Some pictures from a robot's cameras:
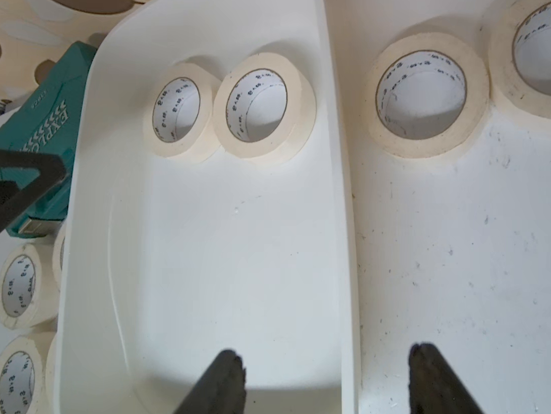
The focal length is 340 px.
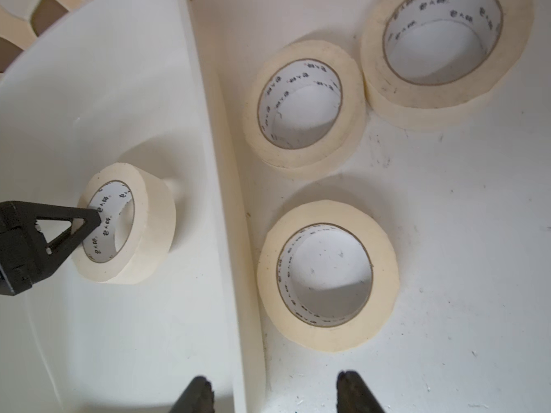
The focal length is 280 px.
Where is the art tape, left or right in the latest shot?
Right.

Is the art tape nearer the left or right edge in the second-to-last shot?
Right.

